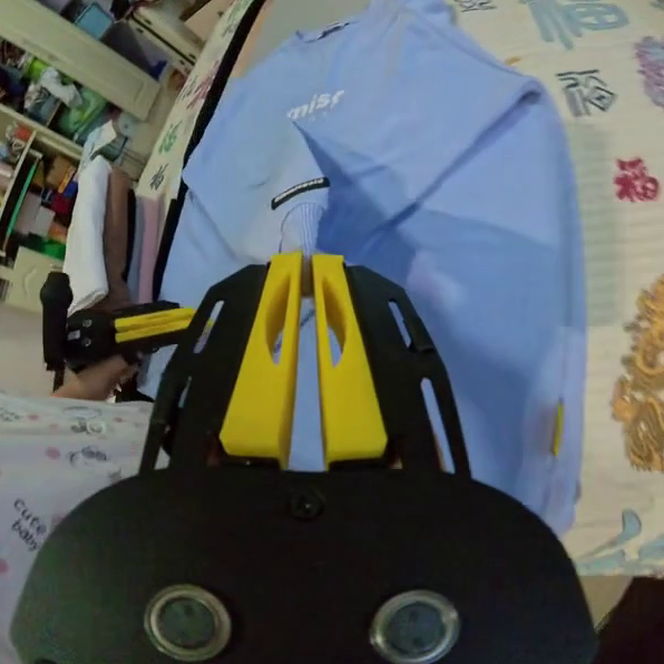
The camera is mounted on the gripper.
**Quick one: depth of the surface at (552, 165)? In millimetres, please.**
Maybe 282 mm.

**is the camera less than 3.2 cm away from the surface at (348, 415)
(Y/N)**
N

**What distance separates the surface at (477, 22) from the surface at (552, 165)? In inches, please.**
About 13.0 in.

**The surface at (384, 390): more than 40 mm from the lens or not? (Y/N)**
Y

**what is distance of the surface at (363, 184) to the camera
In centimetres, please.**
Looks like 39.2 cm.

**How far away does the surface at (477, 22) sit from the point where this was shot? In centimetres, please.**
Roughly 33.6 cm.

